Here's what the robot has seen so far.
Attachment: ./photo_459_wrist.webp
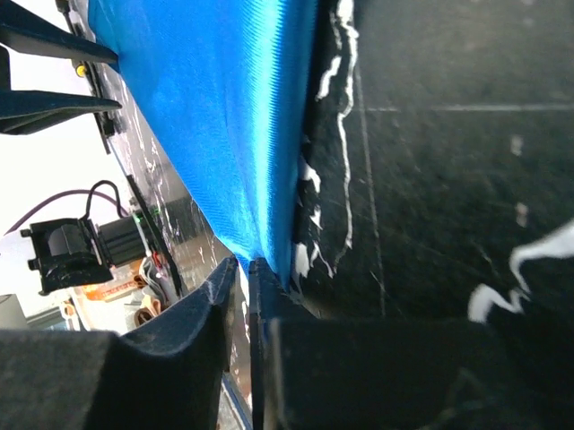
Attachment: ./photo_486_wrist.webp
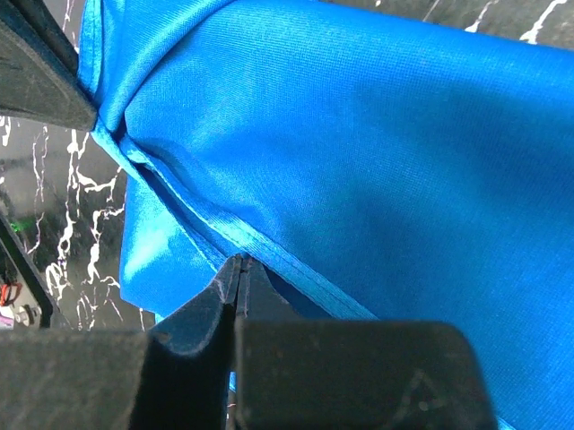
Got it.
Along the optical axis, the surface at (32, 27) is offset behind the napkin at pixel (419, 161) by 32 mm.
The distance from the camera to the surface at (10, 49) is 128 mm.
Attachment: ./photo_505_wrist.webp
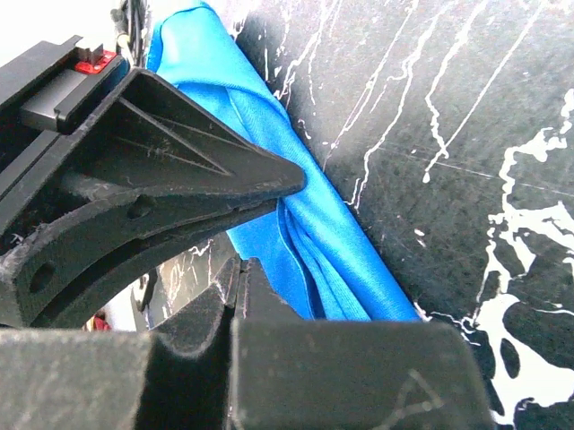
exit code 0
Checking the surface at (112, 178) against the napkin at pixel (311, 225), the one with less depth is the surface at (112, 178).
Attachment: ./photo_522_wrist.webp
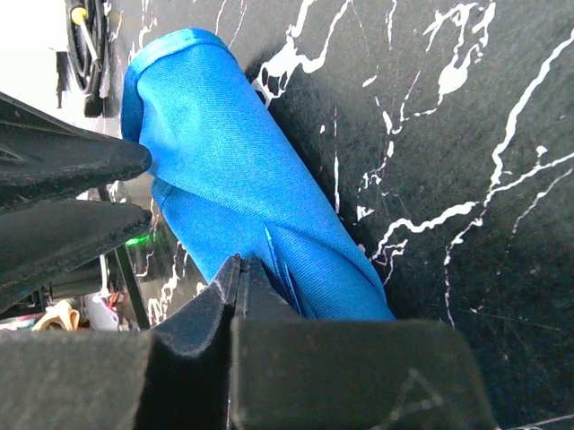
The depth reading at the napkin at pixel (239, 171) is 119 mm.
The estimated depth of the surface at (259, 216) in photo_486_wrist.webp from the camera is 140 mm.
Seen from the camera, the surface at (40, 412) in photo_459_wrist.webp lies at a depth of 30 mm.
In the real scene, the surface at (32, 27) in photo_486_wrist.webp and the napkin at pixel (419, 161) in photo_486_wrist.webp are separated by 144 mm, point to point.
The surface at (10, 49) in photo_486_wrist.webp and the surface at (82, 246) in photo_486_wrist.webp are 146 mm apart.
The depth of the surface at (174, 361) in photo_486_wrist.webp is 41 mm.
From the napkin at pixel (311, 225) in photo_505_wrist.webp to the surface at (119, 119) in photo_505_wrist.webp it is 82 mm.
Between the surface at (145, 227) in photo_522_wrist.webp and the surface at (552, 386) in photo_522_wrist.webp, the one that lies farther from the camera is the surface at (145, 227) in photo_522_wrist.webp.
